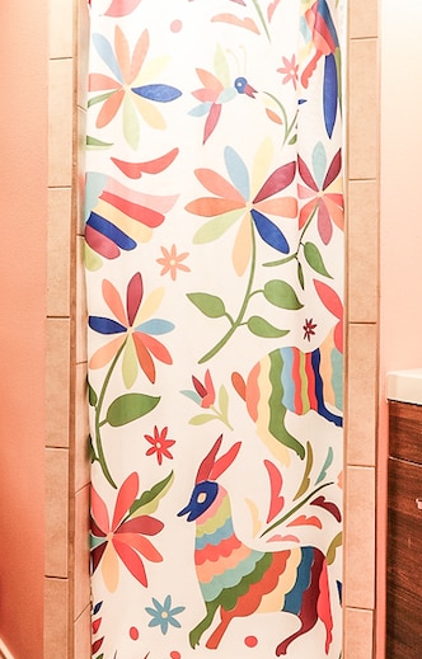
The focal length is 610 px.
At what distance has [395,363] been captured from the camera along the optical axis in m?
1.46

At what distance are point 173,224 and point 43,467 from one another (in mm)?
728

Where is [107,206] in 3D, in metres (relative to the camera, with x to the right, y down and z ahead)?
(-0.28, -0.33, 1.59)

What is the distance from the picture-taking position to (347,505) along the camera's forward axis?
4.75 ft

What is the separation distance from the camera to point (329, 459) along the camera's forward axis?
1.58 meters

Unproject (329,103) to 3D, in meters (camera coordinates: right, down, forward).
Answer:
(0.30, -0.57, 1.48)

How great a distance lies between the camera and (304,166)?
1523 mm

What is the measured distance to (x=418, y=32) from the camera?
4.76 feet

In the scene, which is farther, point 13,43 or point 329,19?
point 13,43

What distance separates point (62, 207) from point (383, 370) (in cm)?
89

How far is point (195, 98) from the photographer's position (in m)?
1.55

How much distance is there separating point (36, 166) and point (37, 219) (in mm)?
143

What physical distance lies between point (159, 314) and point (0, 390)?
657 millimetres

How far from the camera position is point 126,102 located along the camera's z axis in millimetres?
1566

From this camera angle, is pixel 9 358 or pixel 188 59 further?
pixel 9 358

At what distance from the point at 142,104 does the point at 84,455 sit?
946 millimetres

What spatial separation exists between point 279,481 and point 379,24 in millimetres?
1145

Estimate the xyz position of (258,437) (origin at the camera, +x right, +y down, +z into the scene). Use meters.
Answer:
(0.12, 0.28, 1.61)

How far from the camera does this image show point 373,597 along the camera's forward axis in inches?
57.0

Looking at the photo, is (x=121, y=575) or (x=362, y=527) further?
(x=121, y=575)

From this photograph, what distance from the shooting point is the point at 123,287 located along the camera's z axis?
161 centimetres
